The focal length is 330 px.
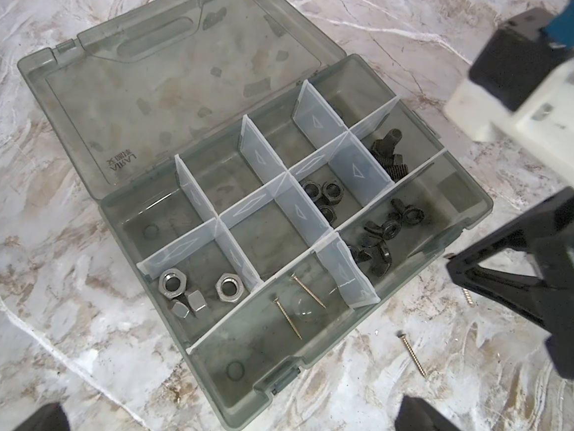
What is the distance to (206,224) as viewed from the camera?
26.4 centimetres

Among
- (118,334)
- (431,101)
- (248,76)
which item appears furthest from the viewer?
(431,101)

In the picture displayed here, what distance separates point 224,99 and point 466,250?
0.27 m

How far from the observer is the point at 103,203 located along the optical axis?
258mm

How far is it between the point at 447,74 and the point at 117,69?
1.305 ft

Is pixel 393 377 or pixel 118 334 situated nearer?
pixel 118 334

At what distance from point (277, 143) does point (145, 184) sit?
150 mm

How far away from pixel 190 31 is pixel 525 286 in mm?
397

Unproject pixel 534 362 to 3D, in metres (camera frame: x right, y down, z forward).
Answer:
(0.225, 0.128, 0.345)

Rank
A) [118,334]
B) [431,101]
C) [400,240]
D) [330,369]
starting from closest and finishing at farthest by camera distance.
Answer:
[118,334]
[330,369]
[400,240]
[431,101]

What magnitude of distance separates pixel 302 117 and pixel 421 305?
21.2 centimetres

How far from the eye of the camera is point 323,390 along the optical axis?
0.29m

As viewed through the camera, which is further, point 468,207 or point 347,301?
point 468,207

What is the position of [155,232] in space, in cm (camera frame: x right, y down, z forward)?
(-12.8, 1.6, 30.4)

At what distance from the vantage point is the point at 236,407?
0.27m

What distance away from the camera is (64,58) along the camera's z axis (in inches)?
13.62

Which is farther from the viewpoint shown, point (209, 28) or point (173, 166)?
point (209, 28)

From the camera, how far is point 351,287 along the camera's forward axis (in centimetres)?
29.7

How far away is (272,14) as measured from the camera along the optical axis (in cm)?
42.5

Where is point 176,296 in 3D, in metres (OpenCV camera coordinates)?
(-0.098, 0.066, 0.277)

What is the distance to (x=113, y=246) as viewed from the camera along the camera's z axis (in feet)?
0.96

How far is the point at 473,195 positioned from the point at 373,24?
9.87 inches

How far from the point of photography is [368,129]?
0.36 m
